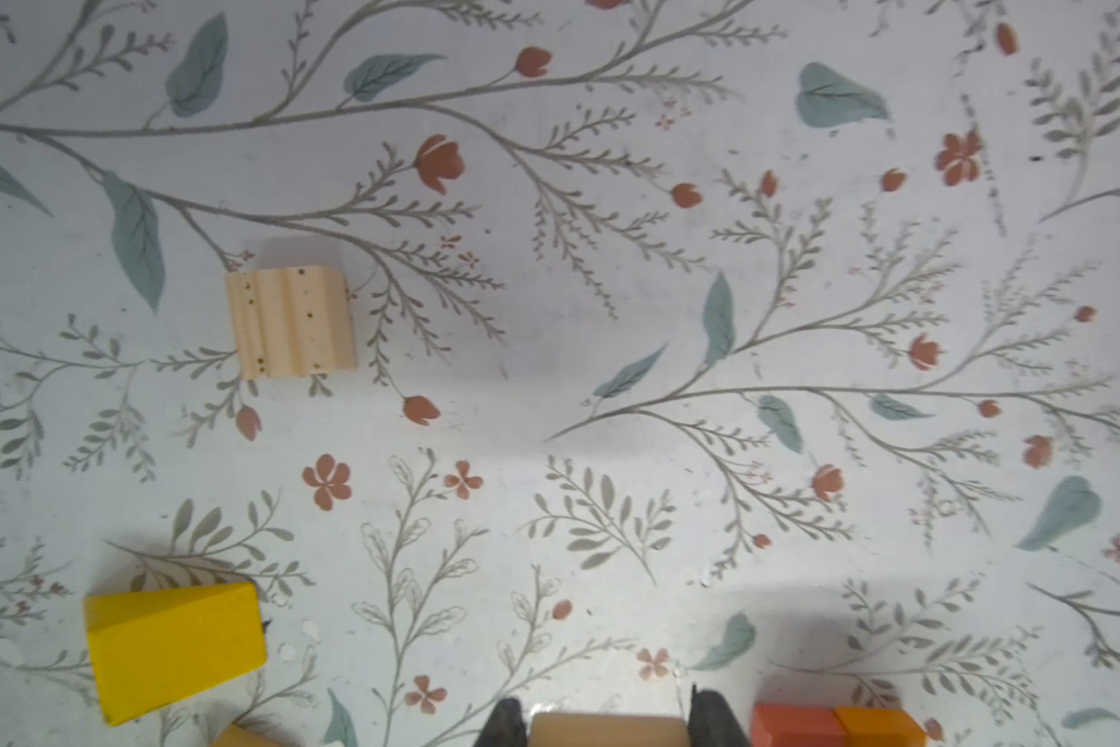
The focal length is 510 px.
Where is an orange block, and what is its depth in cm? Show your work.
Position in the image: (883, 736)
Edges: (847, 741), (925, 742)
Apparent span = √((925 - 847)² + (742 - 741)²) = 78 px
Physical span ≈ 2.8 cm
Distance = focal length · physical span / apparent span = 510 · 2.8 / 78 = 18.3 cm
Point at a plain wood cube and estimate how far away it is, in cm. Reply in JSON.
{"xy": [288, 303], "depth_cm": 15.2}
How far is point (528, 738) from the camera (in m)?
0.086
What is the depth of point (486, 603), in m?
0.181
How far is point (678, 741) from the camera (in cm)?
9.0
